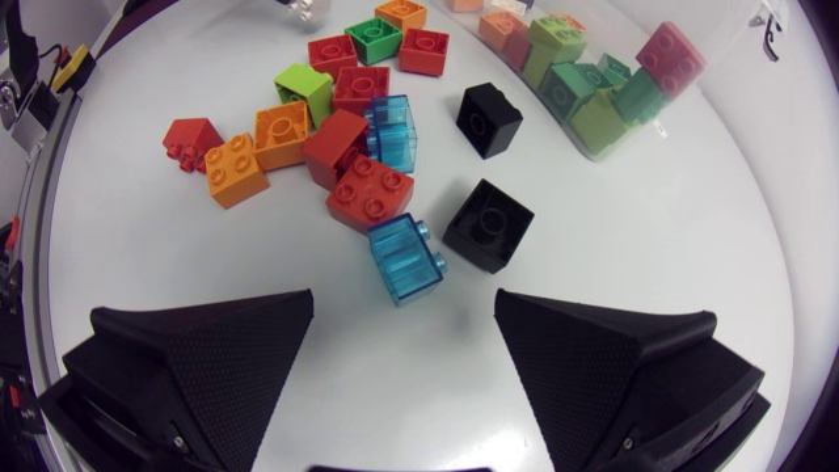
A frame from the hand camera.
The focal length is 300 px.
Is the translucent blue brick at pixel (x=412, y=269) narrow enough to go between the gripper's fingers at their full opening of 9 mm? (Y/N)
N
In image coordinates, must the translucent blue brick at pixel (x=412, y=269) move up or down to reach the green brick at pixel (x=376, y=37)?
up
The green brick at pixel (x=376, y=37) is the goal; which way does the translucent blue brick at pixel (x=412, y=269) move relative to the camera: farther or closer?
farther
